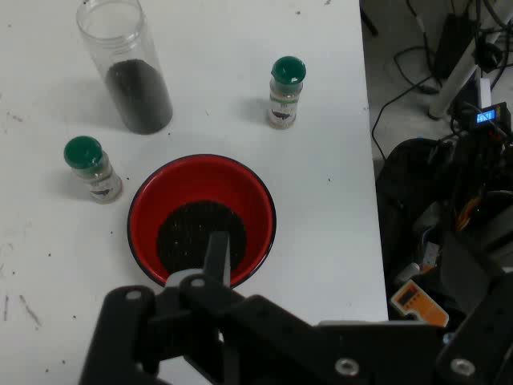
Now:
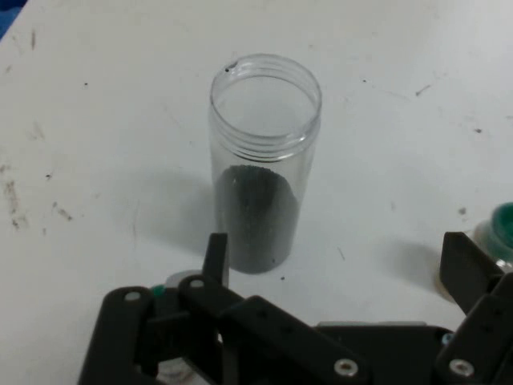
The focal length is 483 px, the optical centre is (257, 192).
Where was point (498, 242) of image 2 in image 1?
[276, 82]
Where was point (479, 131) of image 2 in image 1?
[299, 13]
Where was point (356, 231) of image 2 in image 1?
[215, 97]
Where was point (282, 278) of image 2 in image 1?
[169, 134]
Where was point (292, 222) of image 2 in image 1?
[160, 93]
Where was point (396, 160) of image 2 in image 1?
[240, 44]
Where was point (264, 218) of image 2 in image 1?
[136, 91]
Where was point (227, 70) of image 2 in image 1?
[84, 3]
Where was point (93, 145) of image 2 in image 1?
[25, 68]
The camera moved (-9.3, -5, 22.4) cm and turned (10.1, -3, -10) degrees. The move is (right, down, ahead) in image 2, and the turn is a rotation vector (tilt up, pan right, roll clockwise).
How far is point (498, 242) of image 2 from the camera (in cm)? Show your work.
Same point in image 1: (276, 82)
Lens distortion: small
Without the rotation = (276, 82) rotated by (-10.1, 3, 10) degrees = (312, 175)
Shift in x = 312 - 498 = -186 px
Pixels from centre = 312 - 257 = 55 px
Depth = (focal length * move right - pixels from centre * move ahead) / shift = (483 * (-9.3) - 55 * 22.4) / (-186) = (-4491.9 - 1232) / (-186) = -5723.9 / (-186) = 30.8 cm
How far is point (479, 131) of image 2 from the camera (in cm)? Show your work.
Same point in image 1: (299, 13)
Lens distortion: small
Without the rotation = (299, 13) rotated by (-10.1, 3, 10) degrees = (344, 115)
Shift in x = 344 - 479 = -135 px
Pixels from centre = 344 - 257 = 87 px
Depth = (focal length * move right - pixels from centre * move ahead) / shift = (483 * (-9.3) - 87 * 22.4) / (-135) = (-4491.9 - 1948.8) / (-135) = -6440.7 / (-135) = 47.7 cm
